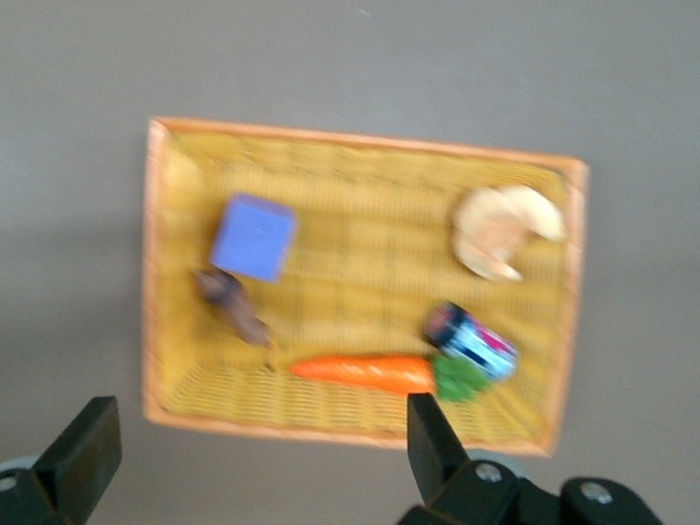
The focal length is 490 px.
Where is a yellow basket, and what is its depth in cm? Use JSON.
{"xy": [372, 262], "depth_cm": 50.5}
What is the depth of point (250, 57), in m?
0.491
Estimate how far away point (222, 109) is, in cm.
49.6
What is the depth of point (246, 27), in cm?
48.9
